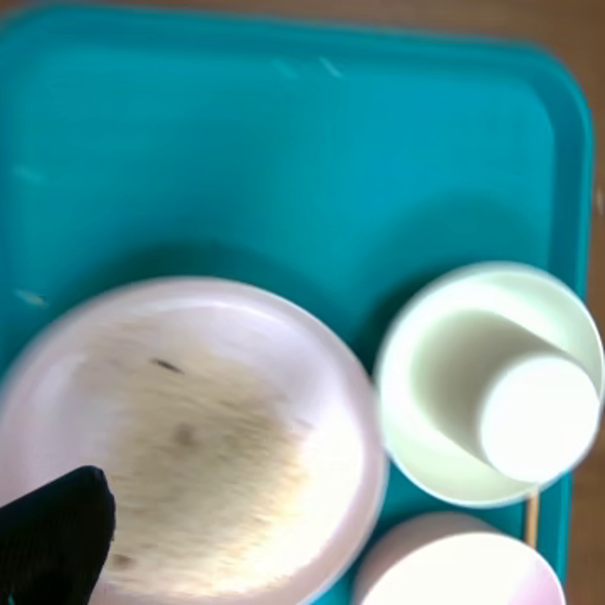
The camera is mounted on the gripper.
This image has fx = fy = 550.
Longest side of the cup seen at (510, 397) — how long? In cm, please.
roughly 8.5 cm
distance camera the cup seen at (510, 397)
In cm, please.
roughly 22.4 cm
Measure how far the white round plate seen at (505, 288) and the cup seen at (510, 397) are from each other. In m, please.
roughly 0.060 m
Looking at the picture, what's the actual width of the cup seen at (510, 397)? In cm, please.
roughly 5.8 cm
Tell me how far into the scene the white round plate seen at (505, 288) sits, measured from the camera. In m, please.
roughly 0.263 m
